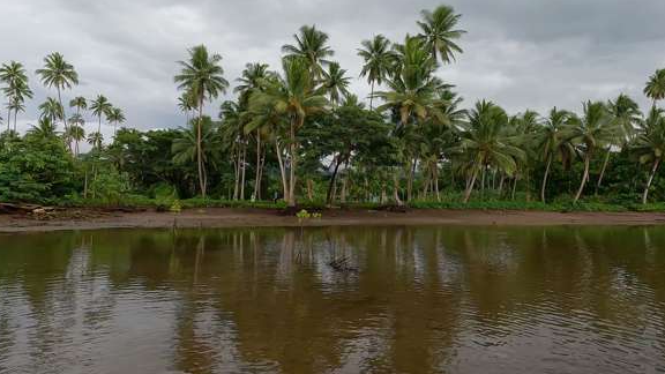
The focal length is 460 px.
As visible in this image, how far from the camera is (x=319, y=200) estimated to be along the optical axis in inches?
1748

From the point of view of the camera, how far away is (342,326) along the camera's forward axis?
26.7 ft

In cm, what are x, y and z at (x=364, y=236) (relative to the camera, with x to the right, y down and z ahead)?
(166, 255, 2410)

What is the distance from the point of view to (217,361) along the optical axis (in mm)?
6483

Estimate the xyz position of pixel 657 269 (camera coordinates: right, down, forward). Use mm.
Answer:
(9714, 2466, 13671)

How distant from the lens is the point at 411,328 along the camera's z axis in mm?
7982

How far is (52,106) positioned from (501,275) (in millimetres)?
67258

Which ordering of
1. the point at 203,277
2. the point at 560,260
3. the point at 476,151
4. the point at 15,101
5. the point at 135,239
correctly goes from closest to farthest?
the point at 203,277
the point at 560,260
the point at 135,239
the point at 476,151
the point at 15,101

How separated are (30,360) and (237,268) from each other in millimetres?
7468

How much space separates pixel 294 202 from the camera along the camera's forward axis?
120 feet

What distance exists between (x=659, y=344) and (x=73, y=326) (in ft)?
31.9

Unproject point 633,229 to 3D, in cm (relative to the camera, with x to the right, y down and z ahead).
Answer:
(1932, 270, 2939)

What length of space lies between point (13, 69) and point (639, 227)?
6302cm

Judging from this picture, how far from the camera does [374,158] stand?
36.7 meters

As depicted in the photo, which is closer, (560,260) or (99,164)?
(560,260)

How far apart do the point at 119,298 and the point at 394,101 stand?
98.5ft

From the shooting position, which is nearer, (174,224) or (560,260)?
(560,260)

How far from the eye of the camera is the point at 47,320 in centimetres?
854

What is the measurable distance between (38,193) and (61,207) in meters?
1.68

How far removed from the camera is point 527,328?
26.3ft

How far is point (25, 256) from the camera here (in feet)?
52.3

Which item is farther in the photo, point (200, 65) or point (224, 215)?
point (200, 65)

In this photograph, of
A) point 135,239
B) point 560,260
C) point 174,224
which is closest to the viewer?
point 560,260
